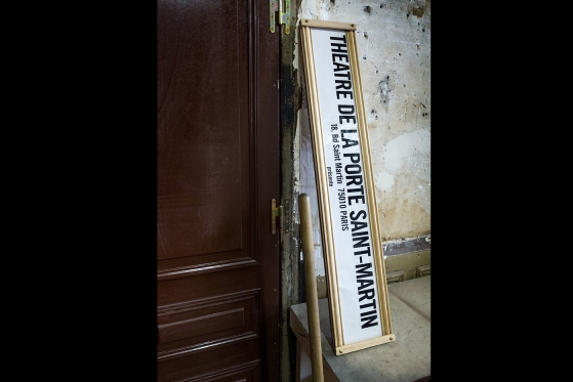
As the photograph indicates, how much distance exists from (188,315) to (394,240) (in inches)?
48.1

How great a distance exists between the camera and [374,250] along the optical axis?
1587 millimetres

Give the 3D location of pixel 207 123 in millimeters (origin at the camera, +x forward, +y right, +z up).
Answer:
(1579, -366, 314)

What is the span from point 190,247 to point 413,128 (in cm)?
144

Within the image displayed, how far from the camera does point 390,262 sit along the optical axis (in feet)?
6.60

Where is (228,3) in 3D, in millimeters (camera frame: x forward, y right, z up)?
(1569, -271, 870)

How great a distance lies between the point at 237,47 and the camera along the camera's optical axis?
160cm

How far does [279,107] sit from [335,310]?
3.26ft

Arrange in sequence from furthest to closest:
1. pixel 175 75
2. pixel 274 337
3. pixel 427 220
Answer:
pixel 427 220
pixel 274 337
pixel 175 75

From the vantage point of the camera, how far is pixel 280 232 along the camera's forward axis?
1759 mm

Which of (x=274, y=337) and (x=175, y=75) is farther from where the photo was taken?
(x=274, y=337)

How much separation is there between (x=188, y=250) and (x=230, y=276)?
25 centimetres

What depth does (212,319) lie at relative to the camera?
1.66 meters

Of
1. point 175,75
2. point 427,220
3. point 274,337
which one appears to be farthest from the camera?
point 427,220

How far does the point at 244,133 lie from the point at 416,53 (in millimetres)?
1151

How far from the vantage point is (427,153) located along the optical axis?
2.09m

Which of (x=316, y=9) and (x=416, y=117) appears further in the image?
(x=416, y=117)

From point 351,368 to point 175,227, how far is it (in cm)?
95

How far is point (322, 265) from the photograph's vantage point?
1.82 m

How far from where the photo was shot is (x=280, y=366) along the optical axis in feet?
5.95

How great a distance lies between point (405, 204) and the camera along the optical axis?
6.70 feet

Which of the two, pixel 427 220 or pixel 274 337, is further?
pixel 427 220

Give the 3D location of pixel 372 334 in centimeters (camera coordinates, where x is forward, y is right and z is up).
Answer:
(149, 38, -63)
